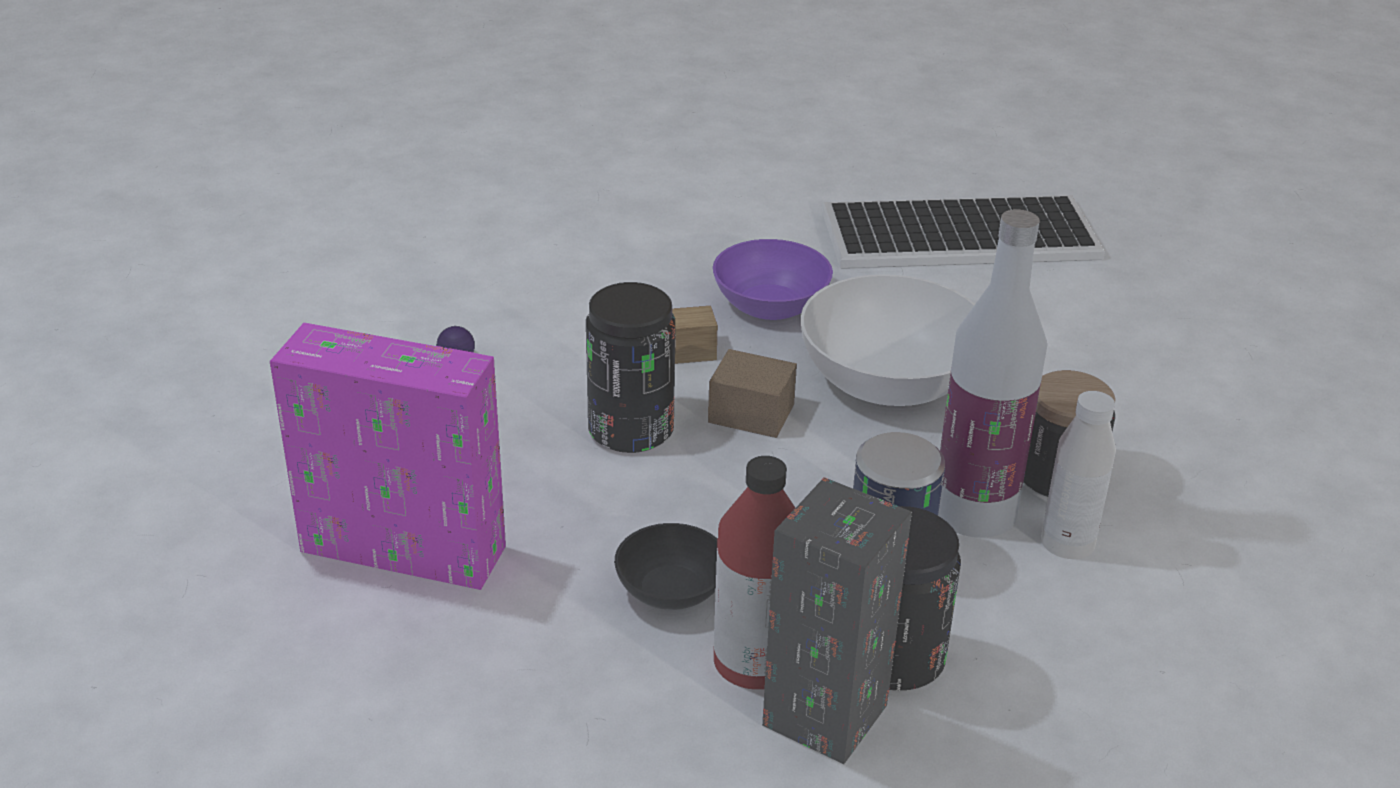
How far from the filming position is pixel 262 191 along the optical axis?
75.33 inches

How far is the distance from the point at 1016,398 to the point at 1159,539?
0.211 m

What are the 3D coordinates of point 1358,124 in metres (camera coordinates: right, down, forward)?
(0.864, -0.354, 2.124)

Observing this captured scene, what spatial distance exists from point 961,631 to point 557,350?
0.540 m

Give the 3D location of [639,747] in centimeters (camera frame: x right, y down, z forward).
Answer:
(-4.6, 26.8, 122.6)

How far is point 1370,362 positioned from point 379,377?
1027 millimetres

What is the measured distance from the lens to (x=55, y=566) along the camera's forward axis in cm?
137.5

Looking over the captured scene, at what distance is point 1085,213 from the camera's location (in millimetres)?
1914

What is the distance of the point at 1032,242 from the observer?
1287 millimetres

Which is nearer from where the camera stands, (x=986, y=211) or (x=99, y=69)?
(x=986, y=211)

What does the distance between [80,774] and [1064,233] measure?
1180mm

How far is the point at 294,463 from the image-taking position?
1336 mm

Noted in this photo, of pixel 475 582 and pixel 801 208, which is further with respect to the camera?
pixel 801 208

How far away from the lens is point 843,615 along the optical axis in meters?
1.135

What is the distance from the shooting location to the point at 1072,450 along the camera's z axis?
1.353m

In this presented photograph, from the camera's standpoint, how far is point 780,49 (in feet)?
7.475

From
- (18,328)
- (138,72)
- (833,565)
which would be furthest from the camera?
(138,72)

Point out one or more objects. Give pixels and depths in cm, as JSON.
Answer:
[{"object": "bowl", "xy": [668, 565], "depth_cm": 138.7}, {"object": "bottle", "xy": [748, 573], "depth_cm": 120.8}]
